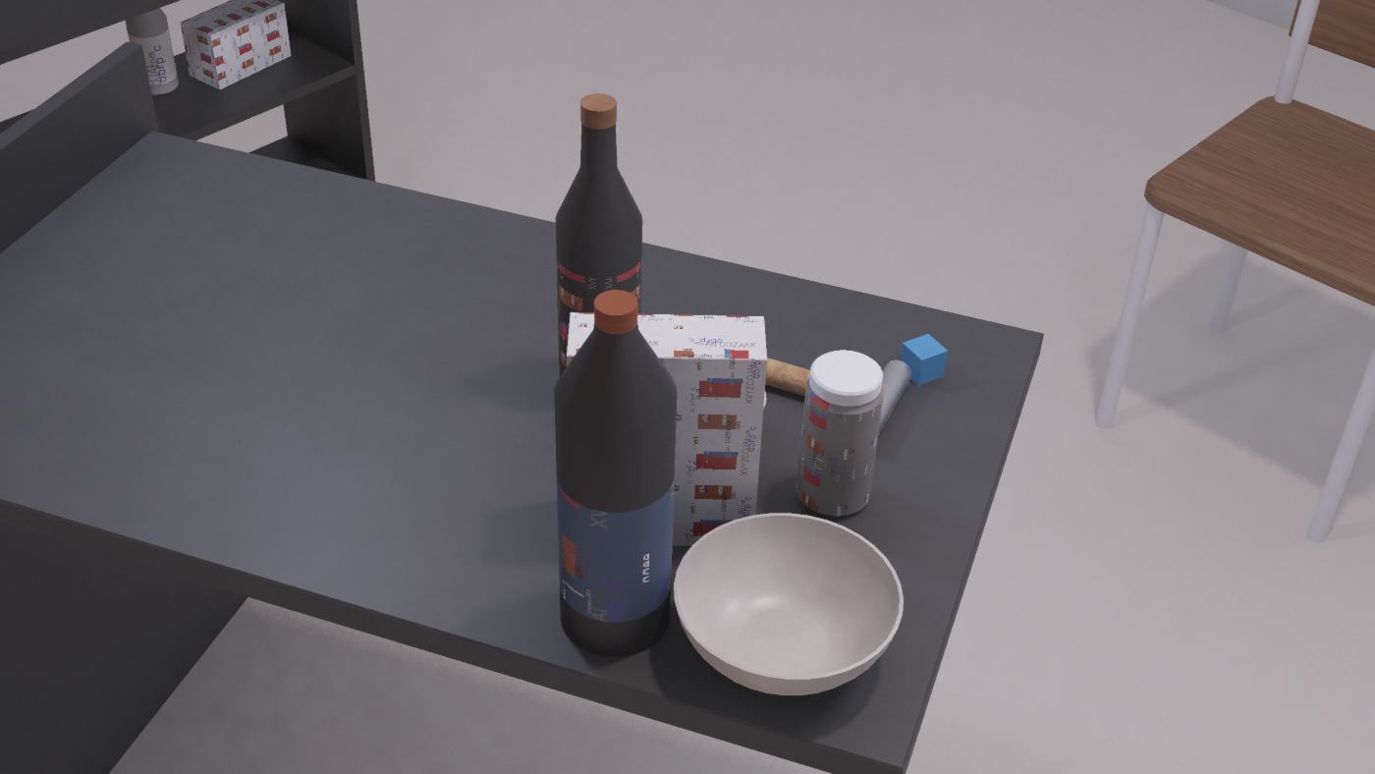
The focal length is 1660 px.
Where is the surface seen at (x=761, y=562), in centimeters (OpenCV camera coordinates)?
(6.0, 14.3, 135.6)

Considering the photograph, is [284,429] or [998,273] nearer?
[284,429]

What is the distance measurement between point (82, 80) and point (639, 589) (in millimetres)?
938

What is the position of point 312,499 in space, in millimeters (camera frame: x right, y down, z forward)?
(-323, 97, 1434)

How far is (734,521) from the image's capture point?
52.78 inches

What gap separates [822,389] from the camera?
135.6 cm

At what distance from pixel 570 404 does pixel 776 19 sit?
112.64 inches

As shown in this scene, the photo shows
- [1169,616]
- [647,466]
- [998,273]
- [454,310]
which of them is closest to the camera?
[647,466]

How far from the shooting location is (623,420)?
115.7 cm

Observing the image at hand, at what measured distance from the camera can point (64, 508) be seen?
141.7 centimetres

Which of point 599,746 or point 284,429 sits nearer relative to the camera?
point 284,429

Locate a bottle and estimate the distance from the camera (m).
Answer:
(615, 485), 1.190 m

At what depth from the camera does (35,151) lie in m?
1.721

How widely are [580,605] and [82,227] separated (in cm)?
80.0

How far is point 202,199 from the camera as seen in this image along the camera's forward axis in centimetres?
179.6

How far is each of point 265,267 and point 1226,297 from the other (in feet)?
6.041

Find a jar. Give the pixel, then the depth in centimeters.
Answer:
(840, 432), 137.0 centimeters

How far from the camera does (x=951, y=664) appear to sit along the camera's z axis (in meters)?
2.336

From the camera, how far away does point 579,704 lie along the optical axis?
2.260 meters
